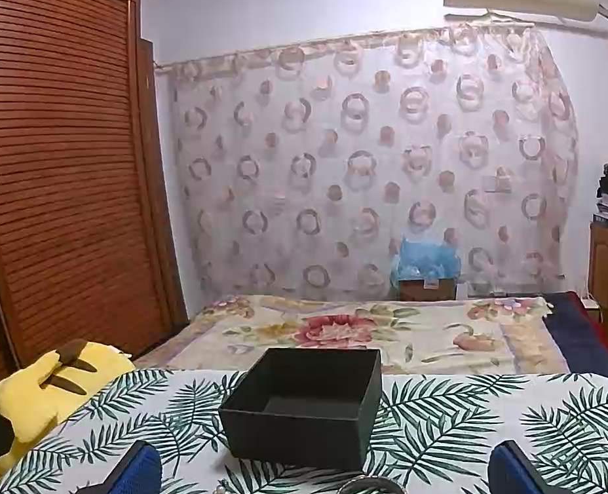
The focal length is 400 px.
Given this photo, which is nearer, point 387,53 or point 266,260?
point 387,53

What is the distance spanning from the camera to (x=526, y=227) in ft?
6.442

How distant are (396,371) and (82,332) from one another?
3.011ft

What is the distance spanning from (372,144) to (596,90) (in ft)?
4.492

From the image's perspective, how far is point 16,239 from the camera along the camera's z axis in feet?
2.794

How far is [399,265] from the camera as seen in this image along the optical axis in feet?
7.131

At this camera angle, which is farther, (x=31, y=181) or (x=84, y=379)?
(x=31, y=181)

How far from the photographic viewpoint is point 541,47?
177.0 centimetres

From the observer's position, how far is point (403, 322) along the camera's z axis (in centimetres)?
133.8

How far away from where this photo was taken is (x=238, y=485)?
29.9cm

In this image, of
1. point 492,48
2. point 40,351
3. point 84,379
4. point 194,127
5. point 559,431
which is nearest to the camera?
point 559,431

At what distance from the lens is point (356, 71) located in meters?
2.083

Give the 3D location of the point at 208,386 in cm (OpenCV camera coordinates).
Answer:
(-12.3, 17.2, 48.0)

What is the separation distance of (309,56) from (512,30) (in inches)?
44.85

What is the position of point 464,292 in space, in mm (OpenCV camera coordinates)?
(894, 231, 2131)

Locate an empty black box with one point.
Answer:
[304, 407]

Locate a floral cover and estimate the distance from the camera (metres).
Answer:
(380, 328), 1.307 metres

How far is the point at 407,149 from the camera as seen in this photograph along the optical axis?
2.105m

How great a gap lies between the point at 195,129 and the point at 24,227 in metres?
1.601
